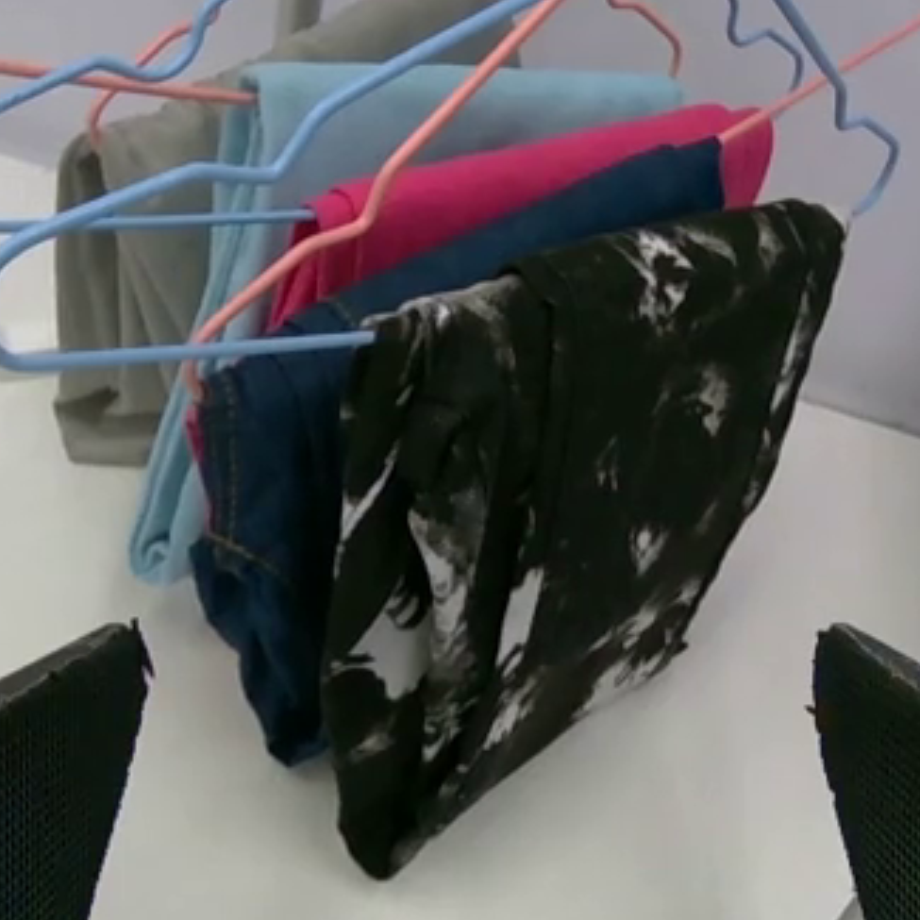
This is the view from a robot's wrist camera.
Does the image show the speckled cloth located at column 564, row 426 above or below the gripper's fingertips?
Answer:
The speckled cloth located at column 564, row 426 appears above the gripper's fingertips in the image.
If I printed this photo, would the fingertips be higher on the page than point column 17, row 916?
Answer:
Yes.
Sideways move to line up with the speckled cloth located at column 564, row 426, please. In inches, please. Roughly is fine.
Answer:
Should be 1 inch right.
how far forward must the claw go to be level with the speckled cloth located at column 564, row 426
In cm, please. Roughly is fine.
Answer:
About 16 centimeters.
